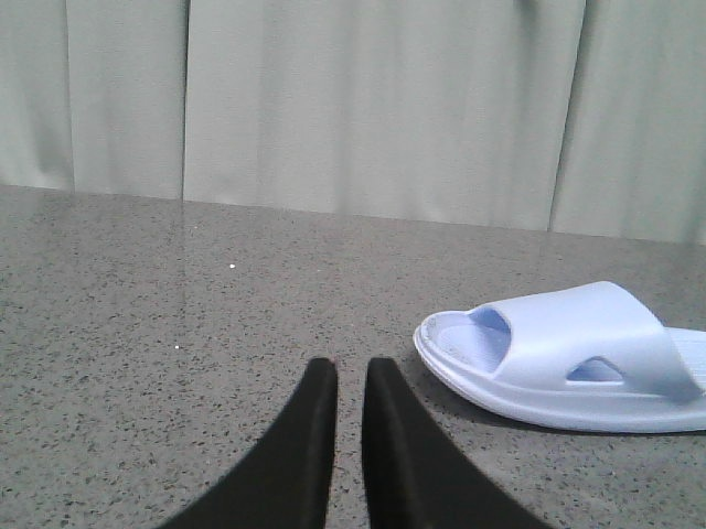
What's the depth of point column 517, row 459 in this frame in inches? 10.3 inches
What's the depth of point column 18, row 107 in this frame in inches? 23.3 inches
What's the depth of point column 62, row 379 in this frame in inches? 11.3 inches
